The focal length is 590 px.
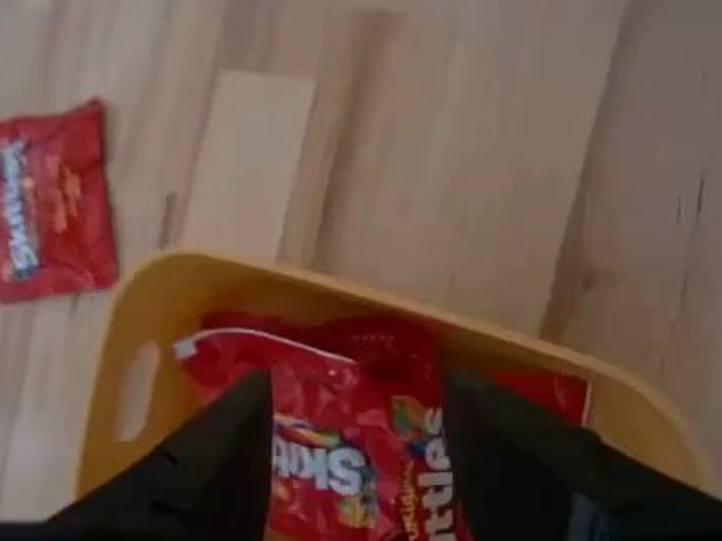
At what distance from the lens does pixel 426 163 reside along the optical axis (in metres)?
0.197

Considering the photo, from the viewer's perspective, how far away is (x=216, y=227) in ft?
0.723

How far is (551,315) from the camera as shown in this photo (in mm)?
183

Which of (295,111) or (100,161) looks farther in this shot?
(100,161)

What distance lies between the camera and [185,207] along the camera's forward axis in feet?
0.739

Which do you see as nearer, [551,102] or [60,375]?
[551,102]

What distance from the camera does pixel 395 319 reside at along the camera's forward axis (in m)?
0.158

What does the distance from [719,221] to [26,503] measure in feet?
0.935

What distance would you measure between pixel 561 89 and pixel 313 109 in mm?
81

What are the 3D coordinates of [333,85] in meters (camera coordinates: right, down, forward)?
(-0.010, -0.065, 0.208)

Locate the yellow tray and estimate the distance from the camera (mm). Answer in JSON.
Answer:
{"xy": [129, 355], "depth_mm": 172}

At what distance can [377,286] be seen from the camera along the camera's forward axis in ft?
0.656

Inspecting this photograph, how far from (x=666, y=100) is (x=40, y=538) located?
19.0 centimetres

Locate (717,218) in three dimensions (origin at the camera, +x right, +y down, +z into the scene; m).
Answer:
(0.097, -0.014, 0.172)

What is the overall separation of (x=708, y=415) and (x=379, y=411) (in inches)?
3.63

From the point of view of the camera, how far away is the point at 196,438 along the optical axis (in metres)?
0.074

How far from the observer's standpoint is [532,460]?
0.073 meters

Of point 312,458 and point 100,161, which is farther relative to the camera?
point 100,161
